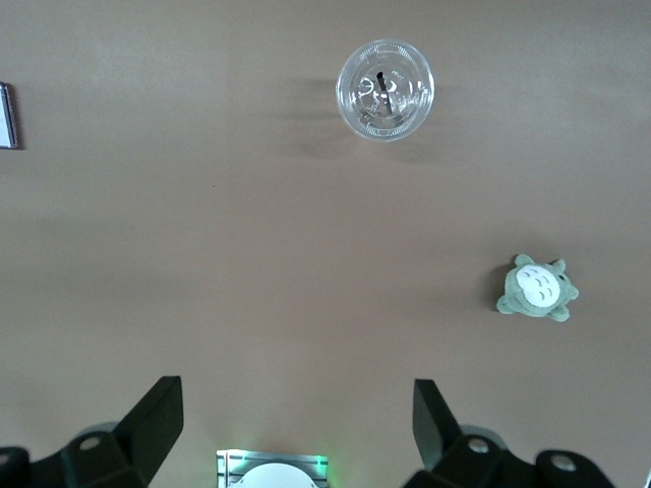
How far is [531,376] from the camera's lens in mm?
642

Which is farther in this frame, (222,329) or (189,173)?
(222,329)

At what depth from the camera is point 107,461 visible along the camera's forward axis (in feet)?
0.33

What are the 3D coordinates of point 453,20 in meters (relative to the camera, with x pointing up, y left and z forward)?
(0.291, -0.162, 0.505)

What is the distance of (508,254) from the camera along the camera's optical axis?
588 mm

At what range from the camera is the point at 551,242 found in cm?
58.2

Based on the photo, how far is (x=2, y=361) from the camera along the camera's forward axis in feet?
2.11

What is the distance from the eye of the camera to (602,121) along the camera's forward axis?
536 mm

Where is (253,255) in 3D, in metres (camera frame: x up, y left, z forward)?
(-0.015, 0.111, 0.592)

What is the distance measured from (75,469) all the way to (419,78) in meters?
0.40

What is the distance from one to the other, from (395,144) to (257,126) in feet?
0.63

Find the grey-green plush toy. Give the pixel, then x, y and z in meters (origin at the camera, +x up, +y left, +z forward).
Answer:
[535, 289], at (-0.060, -0.284, 0.536)

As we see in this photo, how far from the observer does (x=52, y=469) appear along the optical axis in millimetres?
102

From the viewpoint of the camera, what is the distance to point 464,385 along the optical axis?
2.128 ft

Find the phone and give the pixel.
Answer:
[8,115]

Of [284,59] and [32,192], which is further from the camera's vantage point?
[32,192]

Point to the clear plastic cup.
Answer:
(387, 89)

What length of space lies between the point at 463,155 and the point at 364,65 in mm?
231

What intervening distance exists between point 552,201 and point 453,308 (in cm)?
21.3
